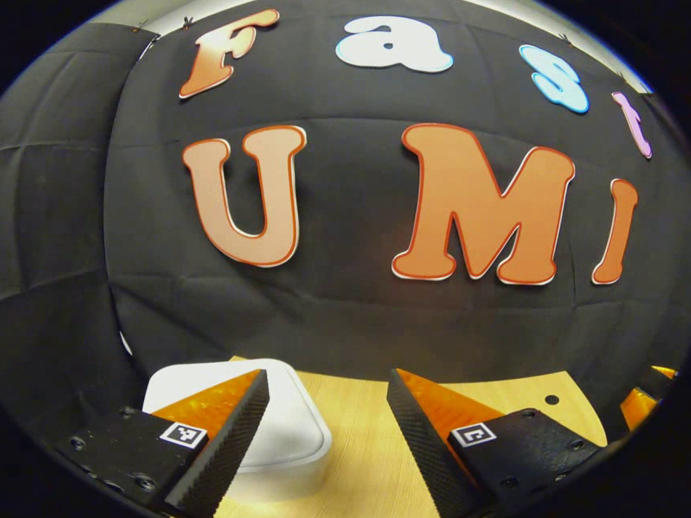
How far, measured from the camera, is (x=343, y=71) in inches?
14.16

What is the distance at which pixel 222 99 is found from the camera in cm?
41.7

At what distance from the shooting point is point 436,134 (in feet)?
1.207

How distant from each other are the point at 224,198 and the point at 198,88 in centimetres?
34.7

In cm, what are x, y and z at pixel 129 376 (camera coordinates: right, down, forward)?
(-67.7, 43.4, 51.1)

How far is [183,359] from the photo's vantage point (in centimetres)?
63.4

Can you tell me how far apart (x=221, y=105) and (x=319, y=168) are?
29.9cm

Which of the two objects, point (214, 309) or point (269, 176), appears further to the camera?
point (214, 309)

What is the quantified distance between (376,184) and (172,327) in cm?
70.9

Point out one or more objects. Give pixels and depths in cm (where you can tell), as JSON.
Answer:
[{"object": "white desktop bin", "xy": [294, 426]}, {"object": "wooden table", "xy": [504, 392], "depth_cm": 50.6}]

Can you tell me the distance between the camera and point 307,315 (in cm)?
55.4

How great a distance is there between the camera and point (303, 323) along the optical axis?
0.562m

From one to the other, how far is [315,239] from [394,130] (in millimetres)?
277

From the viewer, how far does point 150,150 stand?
47.0cm

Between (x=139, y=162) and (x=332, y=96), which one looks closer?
(x=332, y=96)

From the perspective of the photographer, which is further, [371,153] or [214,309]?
[214,309]

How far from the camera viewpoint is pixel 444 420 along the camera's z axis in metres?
0.082

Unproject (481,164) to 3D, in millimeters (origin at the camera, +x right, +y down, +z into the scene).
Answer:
(239, -183, 371)
